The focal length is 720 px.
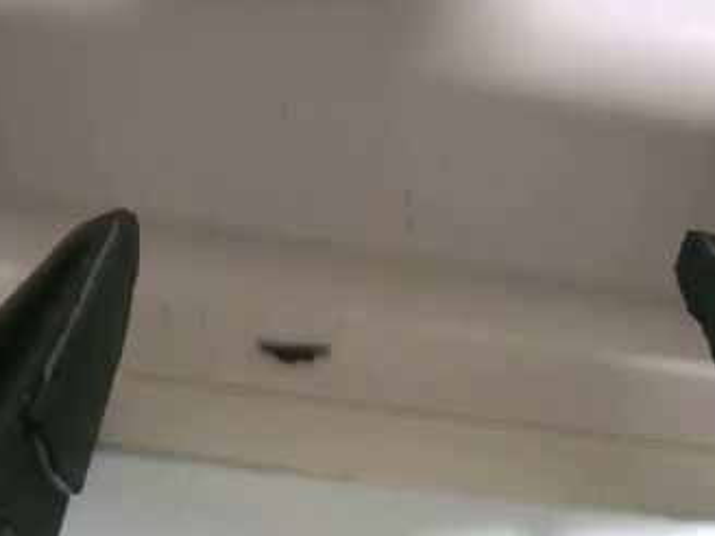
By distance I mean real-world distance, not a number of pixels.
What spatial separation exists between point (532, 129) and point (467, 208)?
0.040 meters

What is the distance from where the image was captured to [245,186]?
10.89 inches

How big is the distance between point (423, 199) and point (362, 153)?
0.030 metres

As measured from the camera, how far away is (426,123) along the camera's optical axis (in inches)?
10.93

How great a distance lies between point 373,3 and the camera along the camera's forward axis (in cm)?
26.9

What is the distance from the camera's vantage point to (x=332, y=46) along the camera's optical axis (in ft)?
0.888

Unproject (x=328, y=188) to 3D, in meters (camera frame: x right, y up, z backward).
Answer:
(-0.012, 0.031, -0.279)

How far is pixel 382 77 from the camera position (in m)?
0.274

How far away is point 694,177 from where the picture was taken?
0.939 ft

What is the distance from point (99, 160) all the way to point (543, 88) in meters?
0.173

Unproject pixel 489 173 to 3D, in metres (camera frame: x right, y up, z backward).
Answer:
(0.052, 0.038, -0.282)

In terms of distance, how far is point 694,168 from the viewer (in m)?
0.285

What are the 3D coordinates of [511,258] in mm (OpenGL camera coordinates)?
(62, 4, -288)

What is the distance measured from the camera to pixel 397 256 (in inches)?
11.24

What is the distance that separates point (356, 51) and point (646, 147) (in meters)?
0.121

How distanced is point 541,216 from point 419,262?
0.172ft

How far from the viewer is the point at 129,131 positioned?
27.0cm

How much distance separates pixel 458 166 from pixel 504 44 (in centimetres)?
5.0
